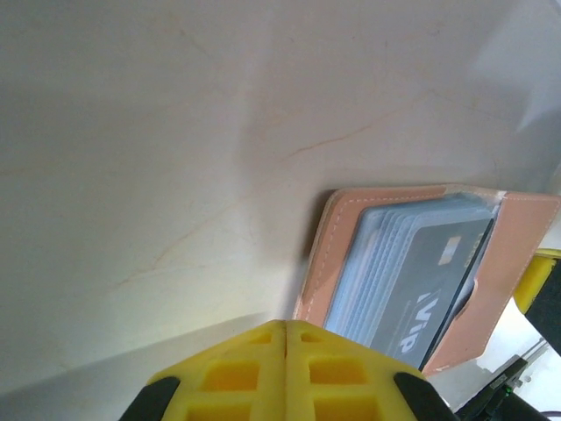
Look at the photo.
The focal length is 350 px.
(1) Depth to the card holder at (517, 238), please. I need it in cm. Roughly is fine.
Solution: The depth is 15 cm.
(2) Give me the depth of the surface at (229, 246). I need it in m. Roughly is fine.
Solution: Looks like 0.08 m.
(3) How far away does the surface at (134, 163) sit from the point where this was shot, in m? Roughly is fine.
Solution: It's about 0.06 m away.
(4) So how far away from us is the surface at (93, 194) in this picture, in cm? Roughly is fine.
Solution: Estimated at 6 cm.
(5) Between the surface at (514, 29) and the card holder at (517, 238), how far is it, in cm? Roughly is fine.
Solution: Just about 9 cm.
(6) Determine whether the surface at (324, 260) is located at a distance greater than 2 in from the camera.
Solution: Yes.
